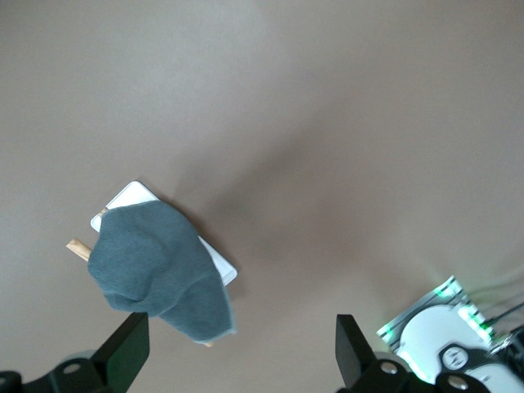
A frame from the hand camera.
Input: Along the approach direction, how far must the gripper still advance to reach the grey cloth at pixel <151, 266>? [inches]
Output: 10 inches
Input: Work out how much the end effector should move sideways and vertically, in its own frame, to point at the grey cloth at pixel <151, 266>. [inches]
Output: left: 5 inches, down: 2 inches
